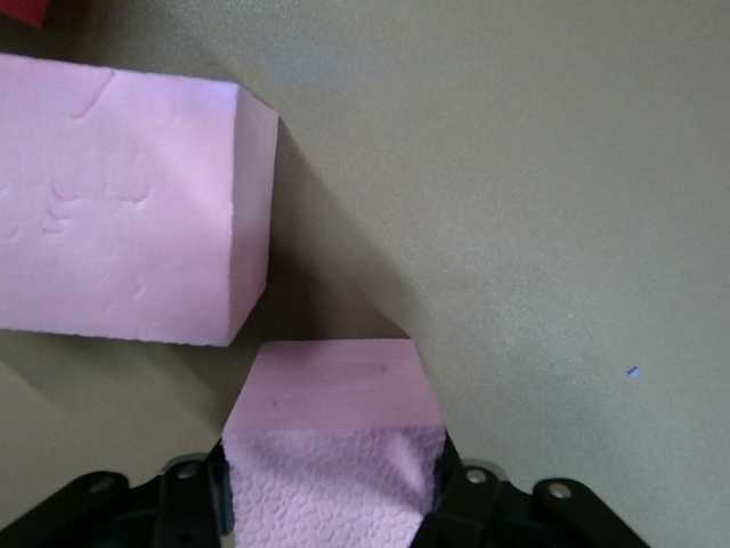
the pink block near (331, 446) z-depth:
12.1 centimetres
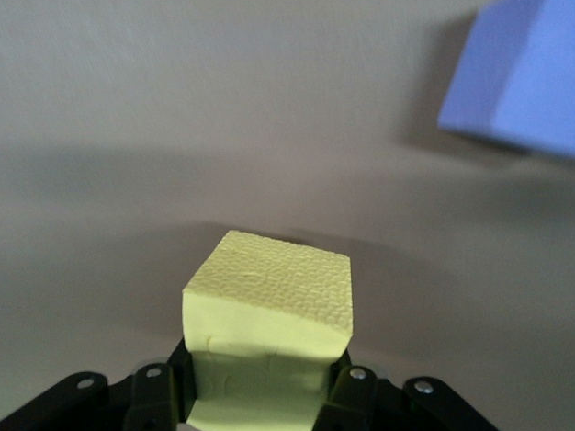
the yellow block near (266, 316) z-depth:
11.6 centimetres
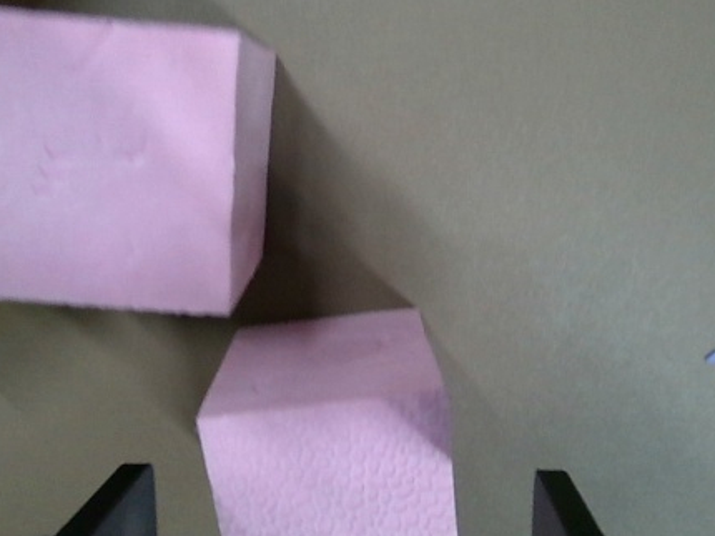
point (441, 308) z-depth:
21.3 centimetres
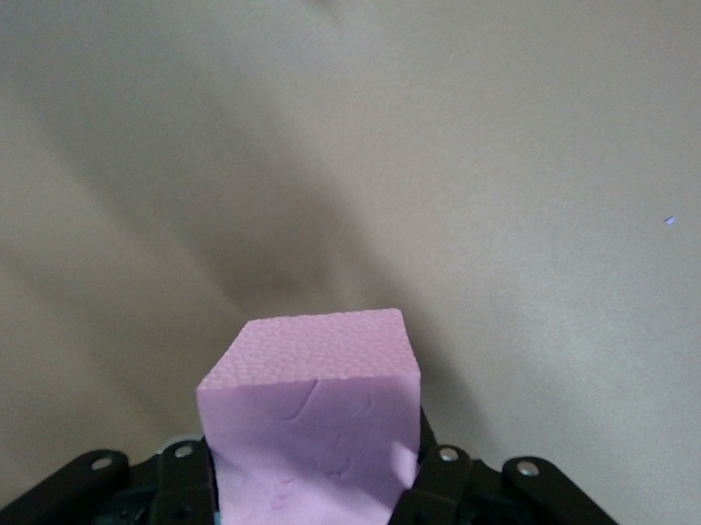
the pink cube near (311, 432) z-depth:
11.2 centimetres
